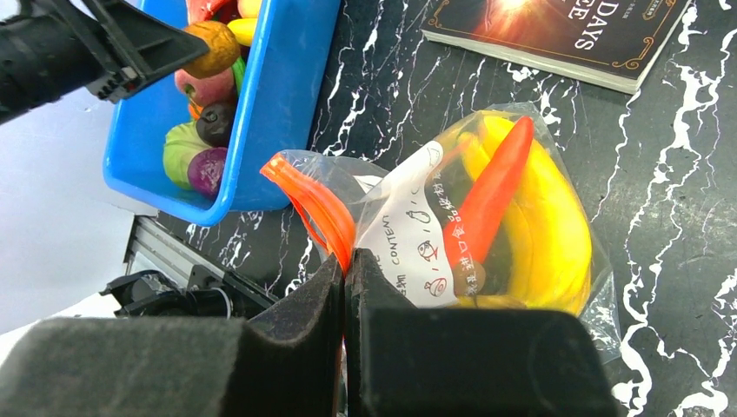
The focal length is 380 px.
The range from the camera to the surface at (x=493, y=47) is 13.7 inches.
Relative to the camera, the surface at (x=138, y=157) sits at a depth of 21.8 inches.
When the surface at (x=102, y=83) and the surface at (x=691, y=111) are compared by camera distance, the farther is the surface at (x=102, y=83).
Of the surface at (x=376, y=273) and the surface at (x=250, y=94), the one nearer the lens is the surface at (x=376, y=273).
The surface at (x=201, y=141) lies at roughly 19.7 inches from the camera.
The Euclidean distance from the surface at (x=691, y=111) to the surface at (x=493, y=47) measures 6.4 inches.
